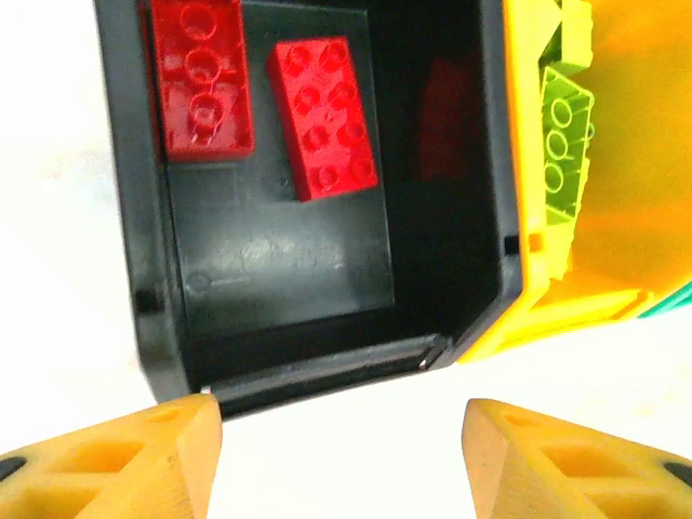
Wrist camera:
From the camera's view, which side of the gripper, right or left, is opposite the side the lime green lego at 568,53 is on? left
Camera's view: is rightward or leftward the way to push the red lego at 310,70 so it ends up touching the lime green lego at 568,53? rightward
